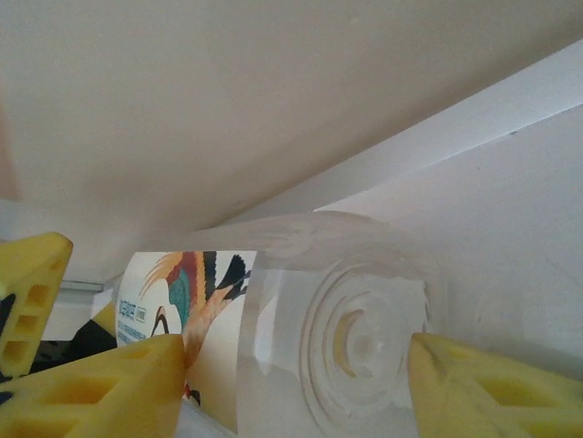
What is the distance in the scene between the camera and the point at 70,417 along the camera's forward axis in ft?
0.19

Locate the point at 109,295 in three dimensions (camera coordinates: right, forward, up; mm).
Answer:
(-248, 507, -104)

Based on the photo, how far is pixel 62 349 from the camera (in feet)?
0.78

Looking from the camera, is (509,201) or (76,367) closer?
(76,367)

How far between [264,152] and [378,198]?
68mm

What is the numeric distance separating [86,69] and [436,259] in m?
0.14

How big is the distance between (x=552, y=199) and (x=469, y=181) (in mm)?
24

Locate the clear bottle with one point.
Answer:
[303,317]

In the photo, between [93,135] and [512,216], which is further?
[93,135]

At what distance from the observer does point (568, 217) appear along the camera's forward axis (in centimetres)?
8.9

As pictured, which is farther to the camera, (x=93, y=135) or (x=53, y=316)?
(x=53, y=316)

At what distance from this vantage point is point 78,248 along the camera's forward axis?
394 mm

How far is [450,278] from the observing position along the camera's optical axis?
11.0 centimetres

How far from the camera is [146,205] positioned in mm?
263

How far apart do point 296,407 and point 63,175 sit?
0.20 metres

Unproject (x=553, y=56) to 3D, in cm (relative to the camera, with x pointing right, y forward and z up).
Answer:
(7.8, 11.0, 4.8)

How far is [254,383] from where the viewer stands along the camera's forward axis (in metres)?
0.08

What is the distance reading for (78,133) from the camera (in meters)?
0.17
